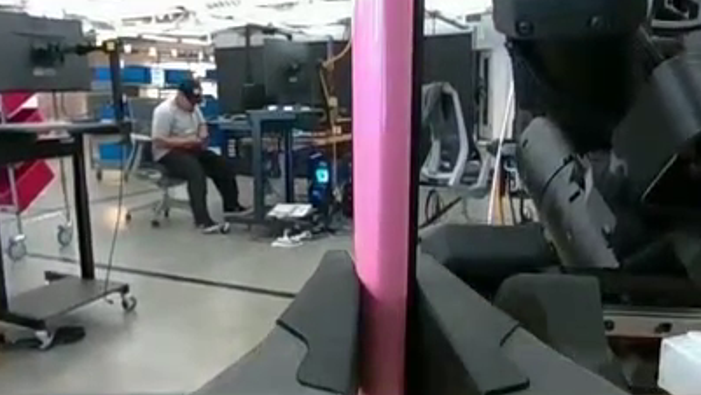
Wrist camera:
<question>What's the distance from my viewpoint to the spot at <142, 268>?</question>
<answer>I'd estimate 146.4 inches.</answer>
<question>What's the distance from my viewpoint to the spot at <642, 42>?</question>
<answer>I'd estimate 9.0 inches.</answer>
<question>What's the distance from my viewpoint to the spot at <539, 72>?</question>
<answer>I'd estimate 9.0 inches.</answer>
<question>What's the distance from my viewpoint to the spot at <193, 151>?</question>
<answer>I'd estimate 177.9 inches.</answer>
